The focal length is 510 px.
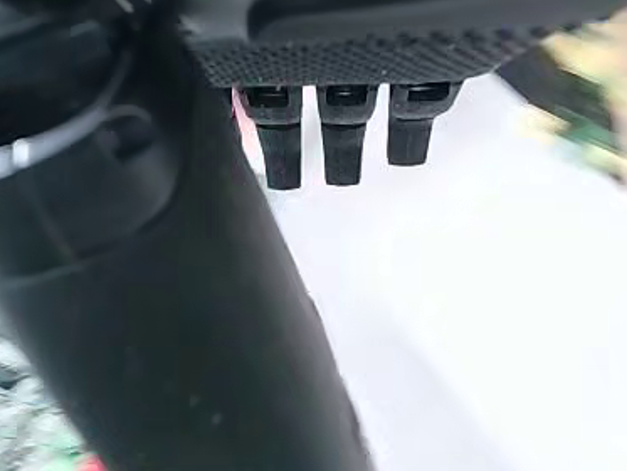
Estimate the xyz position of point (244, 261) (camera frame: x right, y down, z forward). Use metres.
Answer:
(-0.011, 0.004, 0.077)

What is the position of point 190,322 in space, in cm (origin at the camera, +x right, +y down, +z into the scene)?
(-1.8, 1.3, 7.4)

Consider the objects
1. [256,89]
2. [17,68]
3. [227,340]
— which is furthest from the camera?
[256,89]

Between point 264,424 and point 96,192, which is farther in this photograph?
point 264,424

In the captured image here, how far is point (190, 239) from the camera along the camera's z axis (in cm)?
7.0

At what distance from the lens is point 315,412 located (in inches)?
3.60

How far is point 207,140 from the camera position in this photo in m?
0.068

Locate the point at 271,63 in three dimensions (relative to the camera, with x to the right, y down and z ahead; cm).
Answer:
(-0.7, -2.9, 8.5)

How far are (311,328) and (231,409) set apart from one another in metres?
0.020

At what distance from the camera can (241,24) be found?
62mm

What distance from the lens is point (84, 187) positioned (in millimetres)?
58

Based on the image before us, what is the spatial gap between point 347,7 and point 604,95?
1.400 ft

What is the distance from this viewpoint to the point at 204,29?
6.1cm

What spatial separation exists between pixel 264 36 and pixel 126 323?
0.143 ft

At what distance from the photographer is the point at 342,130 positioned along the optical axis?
148 mm

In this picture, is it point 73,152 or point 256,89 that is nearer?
point 73,152

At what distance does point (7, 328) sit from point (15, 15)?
0.041 meters

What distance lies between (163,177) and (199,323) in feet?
0.077

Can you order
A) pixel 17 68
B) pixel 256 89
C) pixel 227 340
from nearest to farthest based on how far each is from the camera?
pixel 17 68 < pixel 227 340 < pixel 256 89

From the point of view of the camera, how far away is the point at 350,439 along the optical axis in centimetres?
10.3

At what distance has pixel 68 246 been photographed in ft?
0.200

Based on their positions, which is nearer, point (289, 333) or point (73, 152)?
point (73, 152)

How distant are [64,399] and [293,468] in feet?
0.132
